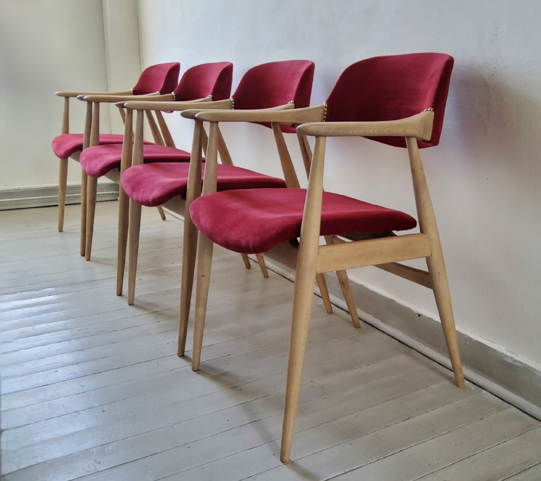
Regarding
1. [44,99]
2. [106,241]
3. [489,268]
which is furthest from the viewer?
[44,99]

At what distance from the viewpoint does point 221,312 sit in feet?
5.97

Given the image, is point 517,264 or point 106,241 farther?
point 106,241

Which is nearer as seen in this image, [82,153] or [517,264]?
[517,264]

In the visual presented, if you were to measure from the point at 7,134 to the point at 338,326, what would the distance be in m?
2.73

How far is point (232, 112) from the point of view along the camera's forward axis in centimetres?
137

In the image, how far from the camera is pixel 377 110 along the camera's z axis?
142 centimetres

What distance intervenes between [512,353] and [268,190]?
750mm

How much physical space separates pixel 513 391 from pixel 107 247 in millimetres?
1908

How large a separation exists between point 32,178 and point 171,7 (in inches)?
57.7

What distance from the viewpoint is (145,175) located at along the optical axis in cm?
163

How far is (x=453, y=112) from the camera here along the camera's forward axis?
54.5 inches

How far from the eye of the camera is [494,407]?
1267 millimetres

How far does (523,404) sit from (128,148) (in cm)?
143

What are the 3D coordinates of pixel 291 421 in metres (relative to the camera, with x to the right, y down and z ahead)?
(0.04, 0.37, 1.08)

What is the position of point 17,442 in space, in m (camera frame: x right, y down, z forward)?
(-0.55, 0.44, 1.15)

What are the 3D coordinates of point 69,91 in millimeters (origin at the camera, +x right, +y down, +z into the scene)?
(-1166, -865, 3074)

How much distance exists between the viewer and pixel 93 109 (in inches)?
95.0

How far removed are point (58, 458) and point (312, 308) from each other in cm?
99

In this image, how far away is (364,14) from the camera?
1633 mm

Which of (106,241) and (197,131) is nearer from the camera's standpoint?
(197,131)

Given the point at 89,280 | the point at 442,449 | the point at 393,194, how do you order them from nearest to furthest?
1. the point at 442,449
2. the point at 393,194
3. the point at 89,280

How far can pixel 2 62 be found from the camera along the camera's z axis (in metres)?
3.29
